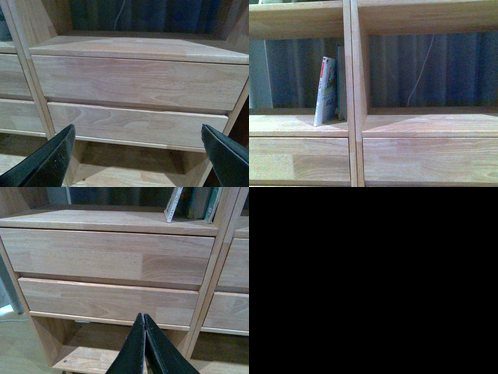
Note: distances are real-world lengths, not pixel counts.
Euclidean pixel (x=40, y=259)–pixel (x=53, y=275) ... 61 mm
pixel (x=0, y=200) depth (from camera) ... 472 mm
pixel (x=44, y=305) distance to camera ... 580 mm
farther from camera (pixel (x=53, y=275) vs pixel (x=122, y=228)) ... Pixel (x=53, y=275)
line length pixel (x=44, y=305) to pixel (x=177, y=265) ... 450 mm
viewer distance to pixel (x=40, y=259) ... 483 mm
pixel (x=158, y=303) vs pixel (x=177, y=265) nearer ... Pixel (x=177, y=265)
range pixel (x=122, y=228) to pixel (x=158, y=303) ... 242 mm
